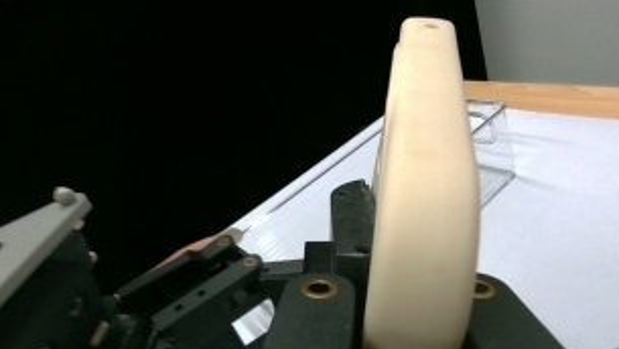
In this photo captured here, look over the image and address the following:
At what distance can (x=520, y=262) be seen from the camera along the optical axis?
0.315m

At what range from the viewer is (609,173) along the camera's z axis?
13.85 inches

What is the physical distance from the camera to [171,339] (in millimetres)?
164

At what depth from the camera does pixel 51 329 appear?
143 millimetres

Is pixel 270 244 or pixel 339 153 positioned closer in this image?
pixel 270 244

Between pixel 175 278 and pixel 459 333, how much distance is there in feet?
0.485

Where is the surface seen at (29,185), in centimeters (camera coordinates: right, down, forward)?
(-63.1, 2.6, 102.6)

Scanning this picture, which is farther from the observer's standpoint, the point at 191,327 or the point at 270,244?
the point at 270,244

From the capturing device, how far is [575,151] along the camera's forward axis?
39.4cm

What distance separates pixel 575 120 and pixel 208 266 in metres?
0.407

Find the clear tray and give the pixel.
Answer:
(496,134)

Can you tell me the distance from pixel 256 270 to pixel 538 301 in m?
0.207

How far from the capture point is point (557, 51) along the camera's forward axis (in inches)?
58.86

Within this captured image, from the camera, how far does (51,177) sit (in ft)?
3.420

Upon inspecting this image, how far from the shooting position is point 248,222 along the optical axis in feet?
1.681

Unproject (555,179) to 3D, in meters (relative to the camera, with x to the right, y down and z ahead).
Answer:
(0.216, 0.004, 0.375)

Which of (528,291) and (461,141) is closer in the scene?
(461,141)

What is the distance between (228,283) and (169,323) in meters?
0.026
